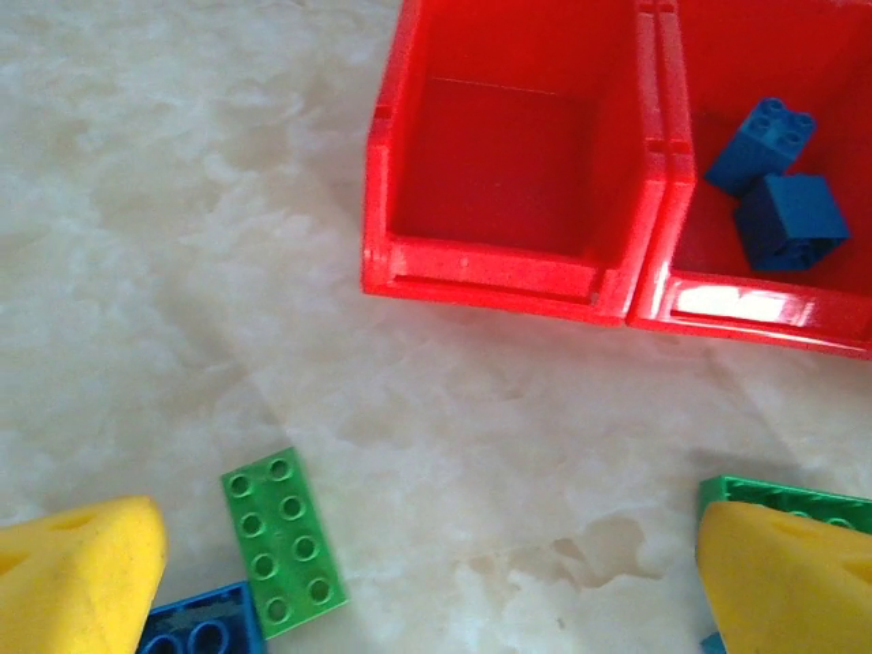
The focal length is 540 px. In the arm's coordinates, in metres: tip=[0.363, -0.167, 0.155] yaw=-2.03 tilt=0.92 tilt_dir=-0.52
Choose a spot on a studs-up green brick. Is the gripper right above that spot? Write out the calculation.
Studs-up green brick: at (294, 582)
Spot straight below the gripper: (401, 568)
Offset right in the picture ≈ -0.040 m
Offset up in the picture ≈ -0.007 m
Picture right, in the arm's axes = (cos(yaw), sin(yaw)) = (cos(-2.03), sin(-2.03)) = (-0.443, -0.896)
Picture up, in the arm's axes = (-sin(yaw), cos(yaw)) = (0.896, -0.443)
Move = offset right × picture right + offset up × picture up = -0.040 × (-0.443, -0.896) + (-0.007) × (0.896, -0.443) = (0.011, 0.039) m
Target = tip + move = (0.363, -0.167) + (0.011, 0.039) = (0.374, -0.128) m
Distance to move = √(0.011² + 0.039²) = 0.041 m
Lined up (within 0.02 m)? 0.041 ≥ 0.02, so no
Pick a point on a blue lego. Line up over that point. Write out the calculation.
Blue lego: at (773, 135)
Spot straight below the gripper: (401, 568)
Offset right in the picture ≈ 0.184 m
Offset up in the picture ≈ 0.204 m
Picture right, in the arm's axes = (cos(yaw), sin(yaw)) = (cos(-2.03), sin(-2.03)) = (-0.443, -0.896)
Picture up, in the arm's axes = (-sin(yaw), cos(yaw)) = (0.896, -0.443)
Move = offset right × picture right + offset up × picture up = 0.184 × (-0.443, -0.896) + 0.204 × (0.896, -0.443) = (0.101, -0.255) m
Target = tip + move = (0.363, -0.167) + (0.101, -0.255) = (0.464, -0.422) m
Distance to move = √(0.101² + (-0.255)²) = 0.274 m
Lined up to begin with (within 0.02 m)? 0.274 ≥ 0.02, so no
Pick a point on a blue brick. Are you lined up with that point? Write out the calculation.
Blue brick: at (792, 225)
Spot straight below the gripper: (401, 568)
Offset right in the picture ≈ 0.184 m
Offset up in the picture ≈ 0.153 m
Picture right, in the arm's axes = (cos(yaw), sin(yaw)) = (cos(-2.03), sin(-2.03)) = (-0.443, -0.896)
Picture up, in the arm's axes = (-sin(yaw), cos(yaw)) = (0.896, -0.443)
Move = offset right × picture right + offset up × picture up = 0.184 × (-0.443, -0.896) + 0.153 × (0.896, -0.443) = (0.056, -0.233) m
Target = tip + move = (0.363, -0.167) + (0.056, -0.233) = (0.419, -0.400) m
Distance to move = √(0.056² + (-0.233)²) = 0.240 m
Lined up (within 0.02 m)? 0.240 ≥ 0.02, so no
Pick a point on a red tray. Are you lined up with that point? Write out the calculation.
Red tray: at (515, 150)
Spot straight below the gripper: (401, 568)
Offset right in the picture ≈ 0.060 m
Offset up in the picture ≈ 0.225 m
Picture right, in the arm's axes = (cos(yaw), sin(yaw)) = (cos(-2.03), sin(-2.03)) = (-0.443, -0.896)
Picture up, in the arm's axes = (-sin(yaw), cos(yaw)) = (0.896, -0.443)
Move = offset right × picture right + offset up × picture up = 0.060 × (-0.443, -0.896) + 0.225 × (0.896, -0.443) = (0.175, -0.153) m
Target = tip + move = (0.363, -0.167) + (0.175, -0.153) = (0.538, -0.320) m
Distance to move = √(0.175² + (-0.153)²) = 0.232 m
Lined up (within 0.02 m)? 0.232 ≥ 0.02, so no
